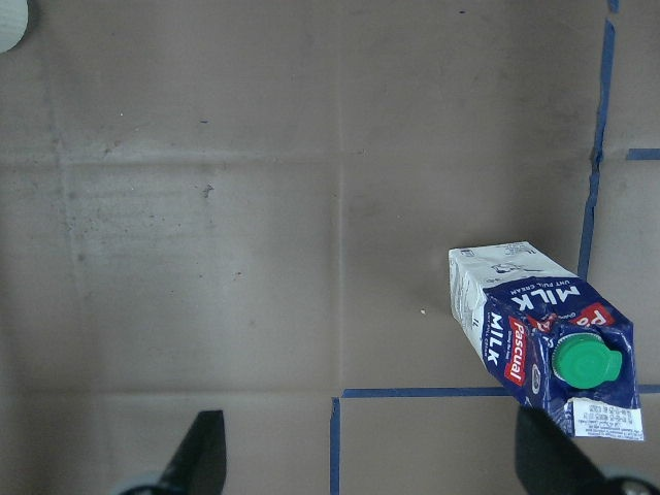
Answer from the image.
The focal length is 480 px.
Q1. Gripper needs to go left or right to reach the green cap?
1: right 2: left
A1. 1

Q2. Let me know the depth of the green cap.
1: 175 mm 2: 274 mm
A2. 2

